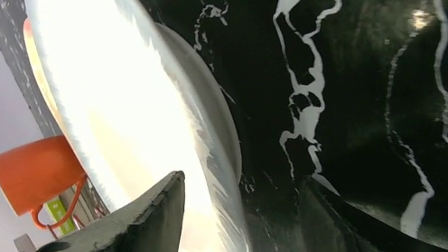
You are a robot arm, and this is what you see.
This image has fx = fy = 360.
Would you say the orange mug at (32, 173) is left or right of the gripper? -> I'd say left.
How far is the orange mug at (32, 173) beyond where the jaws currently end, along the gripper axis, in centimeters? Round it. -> I'd say 16 cm.
